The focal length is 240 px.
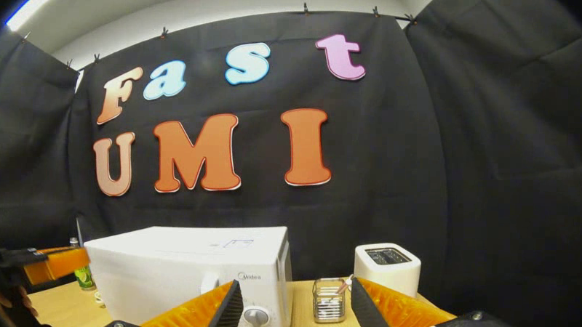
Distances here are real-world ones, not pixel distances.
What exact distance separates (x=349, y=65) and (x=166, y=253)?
867 millimetres

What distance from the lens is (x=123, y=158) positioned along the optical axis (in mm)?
737

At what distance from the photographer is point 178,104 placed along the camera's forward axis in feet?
2.51

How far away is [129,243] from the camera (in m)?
0.34

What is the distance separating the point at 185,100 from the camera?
76.7 centimetres

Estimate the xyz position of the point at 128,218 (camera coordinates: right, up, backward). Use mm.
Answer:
(-626, -225, -704)

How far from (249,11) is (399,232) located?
4.248 ft

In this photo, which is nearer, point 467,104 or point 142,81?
point 467,104

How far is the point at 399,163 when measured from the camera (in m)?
0.72

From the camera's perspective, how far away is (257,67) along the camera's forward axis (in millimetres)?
785

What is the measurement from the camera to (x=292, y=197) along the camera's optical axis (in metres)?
0.71

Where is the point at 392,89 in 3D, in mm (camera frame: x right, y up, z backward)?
(380, 322, -774)

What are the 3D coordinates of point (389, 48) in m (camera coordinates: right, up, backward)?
(0.422, 0.576, -0.820)

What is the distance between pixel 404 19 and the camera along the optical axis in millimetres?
901

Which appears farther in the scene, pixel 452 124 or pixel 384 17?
pixel 384 17

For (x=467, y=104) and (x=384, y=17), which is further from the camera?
(x=384, y=17)

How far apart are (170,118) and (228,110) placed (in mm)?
230

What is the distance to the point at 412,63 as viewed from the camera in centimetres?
80.1

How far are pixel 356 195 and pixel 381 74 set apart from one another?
0.53 metres

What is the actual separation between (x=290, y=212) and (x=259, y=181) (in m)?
0.15

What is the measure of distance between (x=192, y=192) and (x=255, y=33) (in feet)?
2.51
